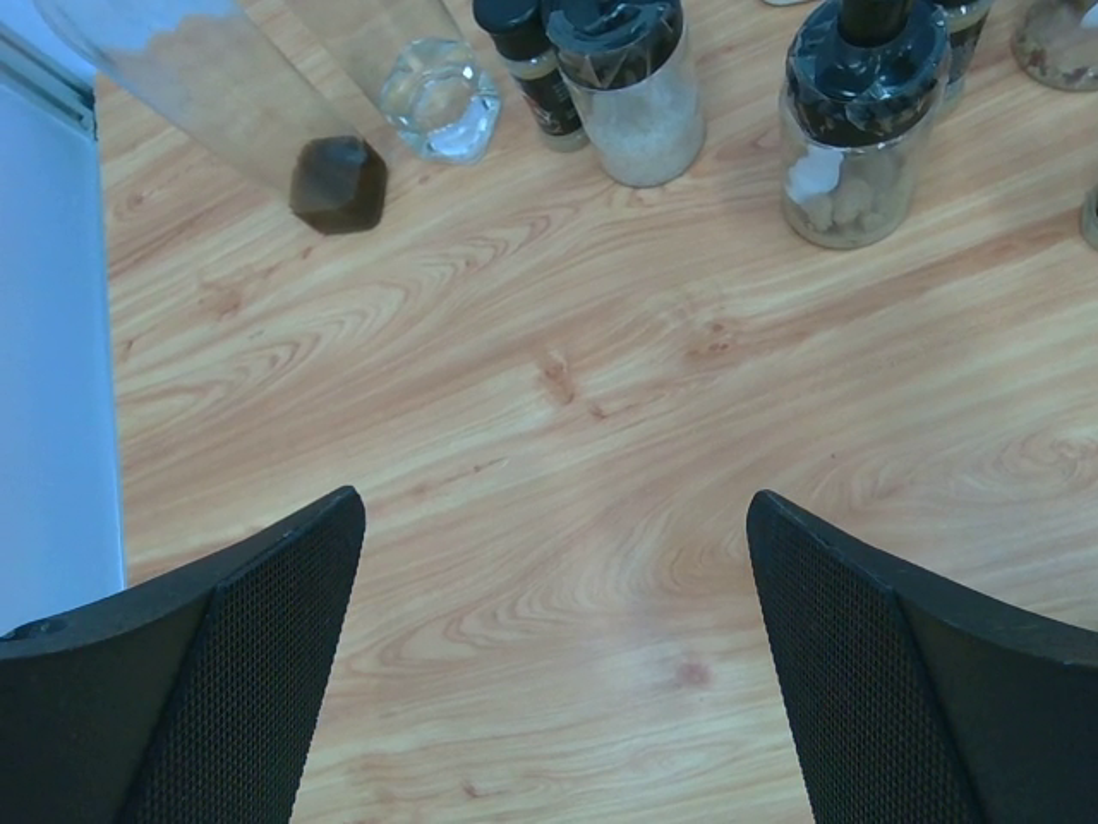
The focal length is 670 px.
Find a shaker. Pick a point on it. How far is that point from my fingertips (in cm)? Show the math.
Where the fingertips would meet: pixel (555, 509), depth ≈ 14.9 cm
Shaker: pixel (623, 50), depth ≈ 28.8 cm
Ahead = object depth − fingertip depth = 28.8 − 14.9 = 13.9 cm
Right of the fingertips ≈ 2.8 cm
Down from the fingertips ≈ -17.9 cm
Straight-line distance = √(ahead² + right² + down²) = √(13.9² + 2.8² + (-17.9)²) = 22.8 cm
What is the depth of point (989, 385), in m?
0.311
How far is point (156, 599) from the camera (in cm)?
8.5
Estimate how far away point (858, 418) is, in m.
0.326
